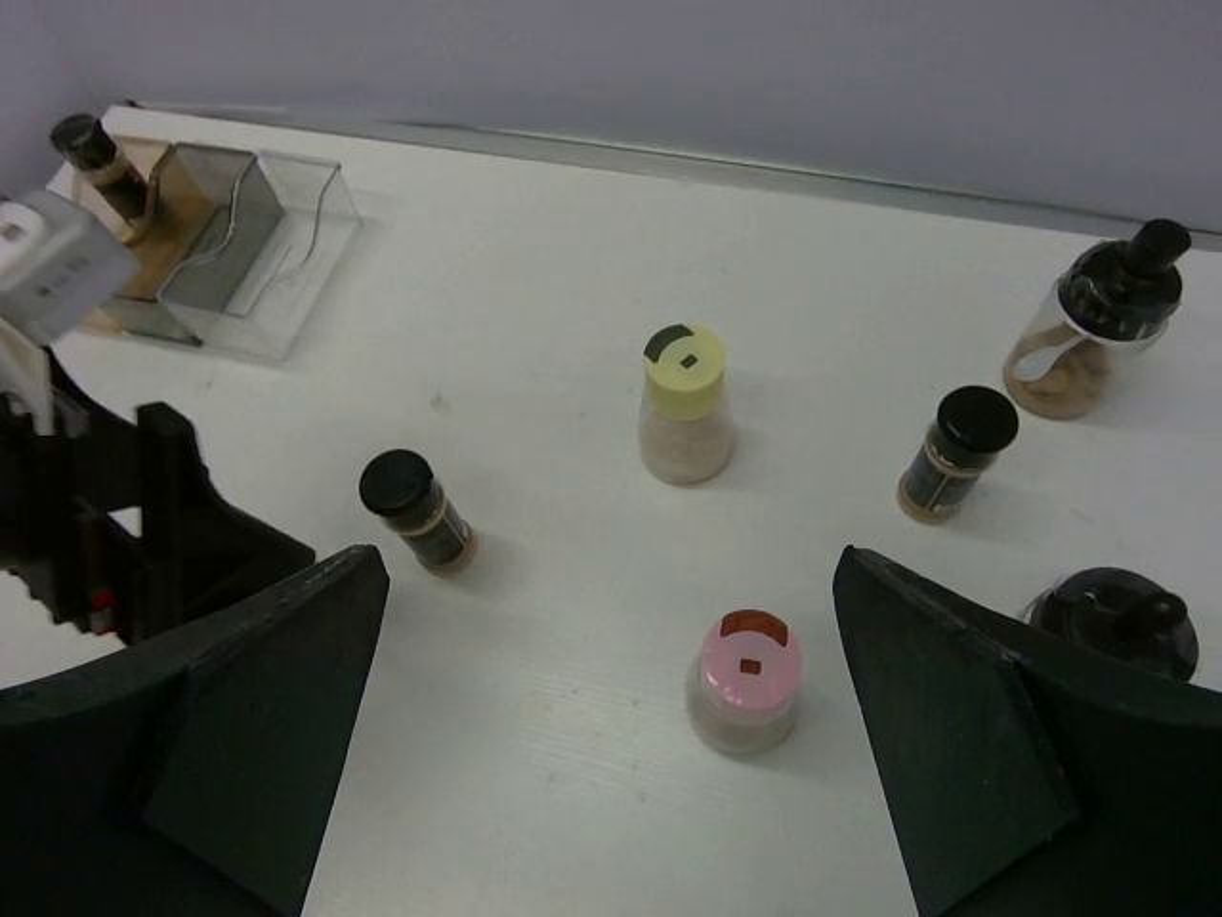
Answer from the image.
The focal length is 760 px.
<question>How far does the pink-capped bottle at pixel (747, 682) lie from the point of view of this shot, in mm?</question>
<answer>339 millimeters</answer>
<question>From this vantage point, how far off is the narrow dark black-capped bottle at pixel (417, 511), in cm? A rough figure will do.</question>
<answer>41 centimeters</answer>
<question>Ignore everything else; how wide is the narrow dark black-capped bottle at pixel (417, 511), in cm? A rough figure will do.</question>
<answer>4 centimeters</answer>
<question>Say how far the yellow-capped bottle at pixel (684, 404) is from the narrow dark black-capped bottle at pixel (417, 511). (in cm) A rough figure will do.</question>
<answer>16 centimeters</answer>
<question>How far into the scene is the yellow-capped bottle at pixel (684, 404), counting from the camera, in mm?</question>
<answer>425 millimeters</answer>
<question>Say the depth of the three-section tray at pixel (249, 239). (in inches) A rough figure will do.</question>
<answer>25 inches</answer>
